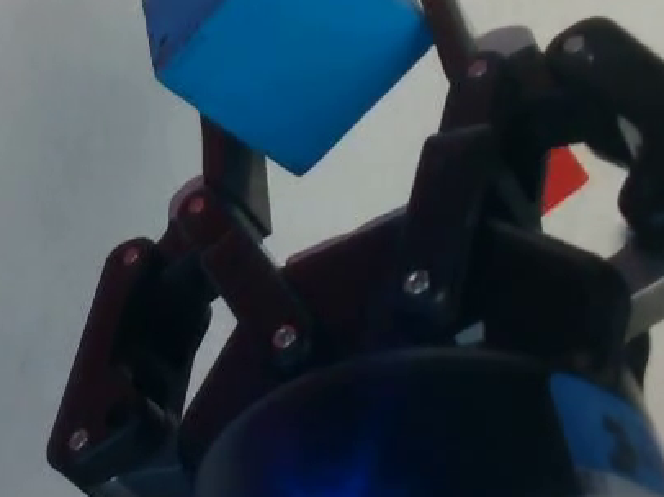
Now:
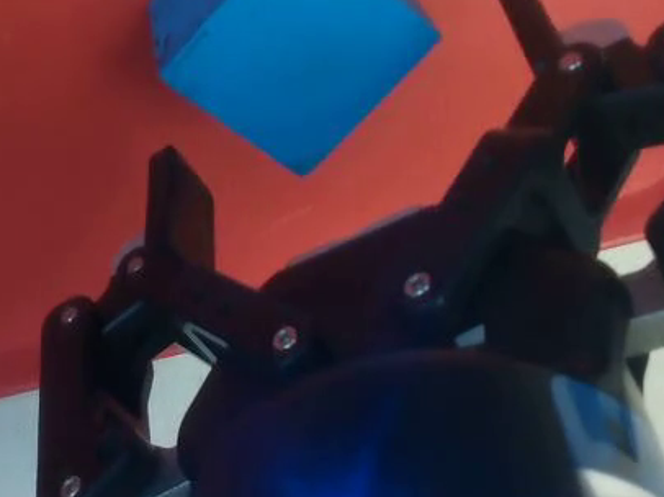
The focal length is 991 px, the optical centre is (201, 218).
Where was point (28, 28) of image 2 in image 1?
out of view
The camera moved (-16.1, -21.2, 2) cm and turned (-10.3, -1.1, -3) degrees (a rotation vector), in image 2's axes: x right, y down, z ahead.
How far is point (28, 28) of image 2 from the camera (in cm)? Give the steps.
Same point in image 1: out of view, so can't triangulate
Estimated depth: about 27.6 cm
